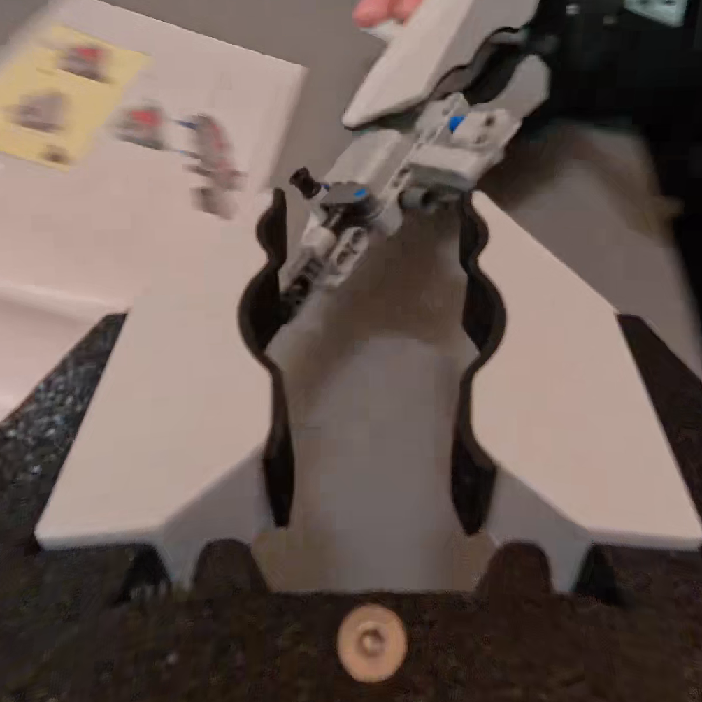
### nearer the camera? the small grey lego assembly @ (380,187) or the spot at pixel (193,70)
The small grey lego assembly @ (380,187), I think.

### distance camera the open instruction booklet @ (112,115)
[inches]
Approximately 9.6 inches.

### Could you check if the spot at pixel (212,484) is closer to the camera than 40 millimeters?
no

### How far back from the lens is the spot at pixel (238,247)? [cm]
11.0 centimeters, roughly.

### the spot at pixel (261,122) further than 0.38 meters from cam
no

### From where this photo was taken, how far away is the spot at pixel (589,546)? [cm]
About 6.6 centimeters.

